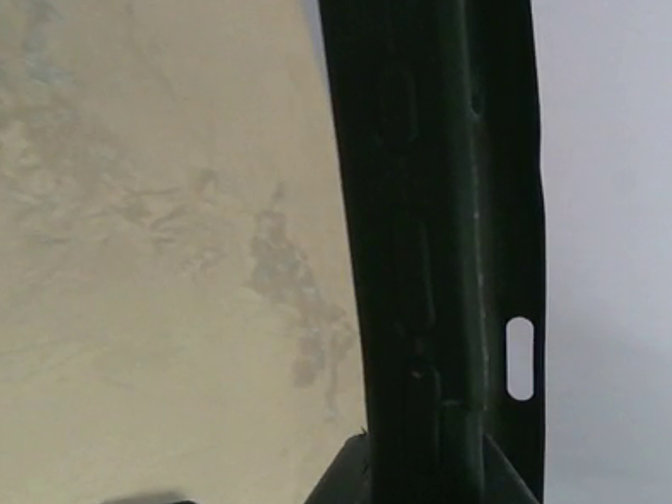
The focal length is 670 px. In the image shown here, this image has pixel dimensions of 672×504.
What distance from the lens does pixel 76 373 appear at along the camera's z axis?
1.146 ft

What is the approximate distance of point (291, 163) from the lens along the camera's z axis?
1.997 feet

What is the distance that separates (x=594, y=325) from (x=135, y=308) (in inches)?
20.44

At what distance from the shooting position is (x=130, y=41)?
1.458 ft

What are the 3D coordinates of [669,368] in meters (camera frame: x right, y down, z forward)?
(0.366, 0.128, 0.700)

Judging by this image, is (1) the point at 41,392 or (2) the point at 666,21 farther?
(2) the point at 666,21

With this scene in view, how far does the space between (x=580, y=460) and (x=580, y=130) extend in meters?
0.38

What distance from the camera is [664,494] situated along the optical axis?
2.394 feet

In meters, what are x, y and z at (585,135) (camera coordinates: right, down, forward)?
(0.268, -0.125, 0.689)

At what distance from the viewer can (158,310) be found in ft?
1.36

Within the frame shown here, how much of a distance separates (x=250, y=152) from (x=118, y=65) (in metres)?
0.14

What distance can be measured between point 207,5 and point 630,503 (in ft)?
2.27

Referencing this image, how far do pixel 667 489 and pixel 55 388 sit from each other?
675mm

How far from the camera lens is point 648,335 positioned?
0.70 meters

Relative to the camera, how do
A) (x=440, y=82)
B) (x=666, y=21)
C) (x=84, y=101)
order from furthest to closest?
(x=666, y=21) > (x=84, y=101) > (x=440, y=82)

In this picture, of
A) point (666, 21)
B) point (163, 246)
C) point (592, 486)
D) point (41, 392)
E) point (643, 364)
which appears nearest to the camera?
point (41, 392)

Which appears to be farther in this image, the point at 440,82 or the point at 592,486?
the point at 592,486

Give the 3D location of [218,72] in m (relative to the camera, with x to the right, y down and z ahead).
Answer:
(-0.091, -0.141, 0.532)

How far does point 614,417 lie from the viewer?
0.73 meters

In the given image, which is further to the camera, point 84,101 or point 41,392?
point 84,101

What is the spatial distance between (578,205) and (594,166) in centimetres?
4.6

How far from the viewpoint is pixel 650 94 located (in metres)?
0.66

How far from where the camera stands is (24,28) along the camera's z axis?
0.37 metres
